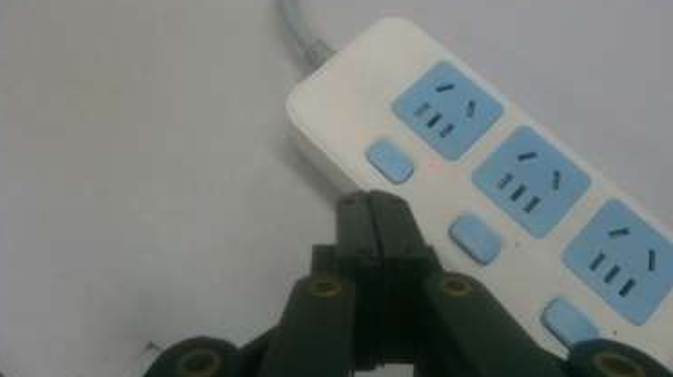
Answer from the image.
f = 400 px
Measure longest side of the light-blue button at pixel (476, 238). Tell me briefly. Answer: around 1.7 cm
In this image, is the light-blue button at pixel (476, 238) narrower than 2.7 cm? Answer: Yes.
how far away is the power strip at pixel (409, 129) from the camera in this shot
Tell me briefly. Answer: 15.5 cm or so.
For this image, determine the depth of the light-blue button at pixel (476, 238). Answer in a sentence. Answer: It's roughly 14.1 cm from the lens.
